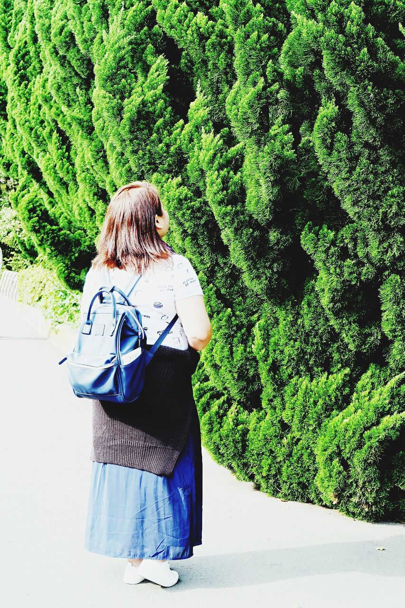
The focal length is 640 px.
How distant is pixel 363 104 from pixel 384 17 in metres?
0.52

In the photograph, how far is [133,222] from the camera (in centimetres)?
302

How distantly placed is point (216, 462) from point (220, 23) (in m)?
3.02

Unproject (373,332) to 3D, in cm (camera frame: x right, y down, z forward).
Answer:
(103, 17, 387)

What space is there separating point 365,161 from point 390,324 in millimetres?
940

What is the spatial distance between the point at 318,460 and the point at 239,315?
106cm

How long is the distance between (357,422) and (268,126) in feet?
5.97

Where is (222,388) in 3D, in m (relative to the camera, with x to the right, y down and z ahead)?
(0.14, 0.59, 4.48)

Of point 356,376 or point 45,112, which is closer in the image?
point 356,376

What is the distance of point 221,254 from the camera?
4277mm

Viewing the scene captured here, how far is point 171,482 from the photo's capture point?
3051 millimetres

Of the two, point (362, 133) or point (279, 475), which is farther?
point (279, 475)

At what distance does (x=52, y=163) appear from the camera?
723 cm

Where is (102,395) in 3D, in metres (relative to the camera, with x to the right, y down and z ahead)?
(-0.44, 0.40, 2.80)

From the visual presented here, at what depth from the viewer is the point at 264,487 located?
172 inches

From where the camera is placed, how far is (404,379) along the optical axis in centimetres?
380

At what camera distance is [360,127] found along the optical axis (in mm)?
3527

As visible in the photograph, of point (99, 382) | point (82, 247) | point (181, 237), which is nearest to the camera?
point (99, 382)

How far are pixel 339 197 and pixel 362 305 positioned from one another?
2.19ft

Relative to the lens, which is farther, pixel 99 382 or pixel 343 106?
pixel 343 106

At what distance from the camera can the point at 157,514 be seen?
118 inches

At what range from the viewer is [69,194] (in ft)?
23.3

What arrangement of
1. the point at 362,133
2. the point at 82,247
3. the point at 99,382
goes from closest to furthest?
the point at 99,382 → the point at 362,133 → the point at 82,247
